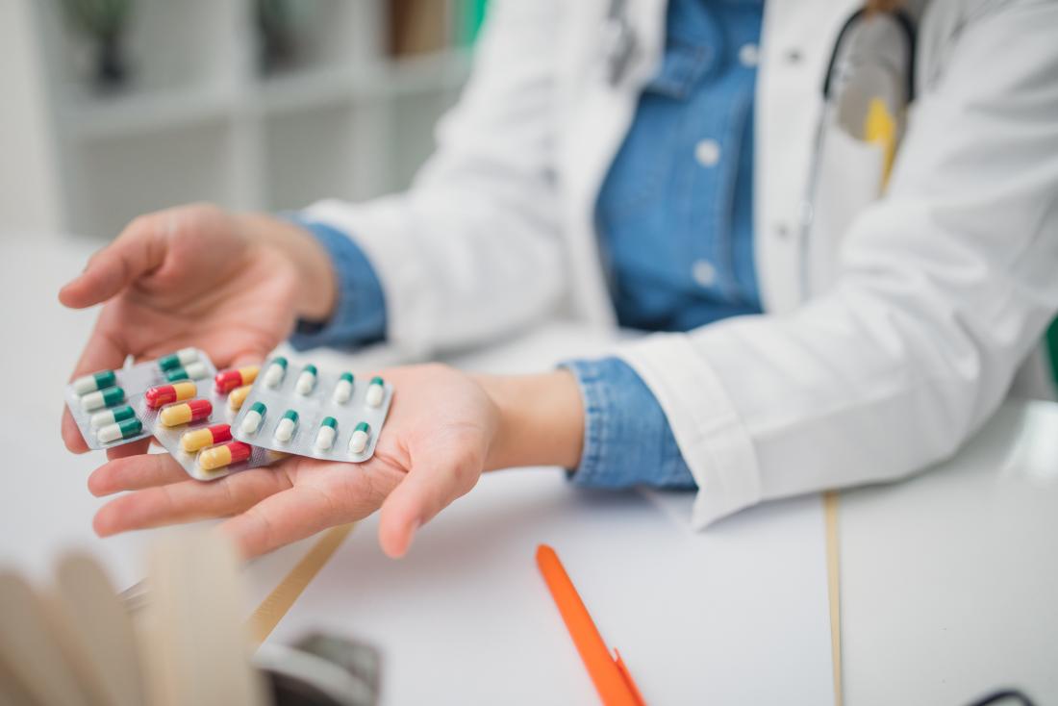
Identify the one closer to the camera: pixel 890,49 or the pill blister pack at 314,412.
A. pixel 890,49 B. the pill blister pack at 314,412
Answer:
B.
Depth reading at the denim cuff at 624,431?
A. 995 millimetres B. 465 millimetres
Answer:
B.
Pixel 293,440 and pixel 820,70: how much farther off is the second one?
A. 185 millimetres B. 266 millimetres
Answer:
A.
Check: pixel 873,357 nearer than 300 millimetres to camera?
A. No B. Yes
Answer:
A.
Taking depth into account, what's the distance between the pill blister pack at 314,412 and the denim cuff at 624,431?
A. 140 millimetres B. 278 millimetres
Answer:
A.
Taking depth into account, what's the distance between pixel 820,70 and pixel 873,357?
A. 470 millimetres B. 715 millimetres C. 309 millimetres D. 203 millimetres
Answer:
D.
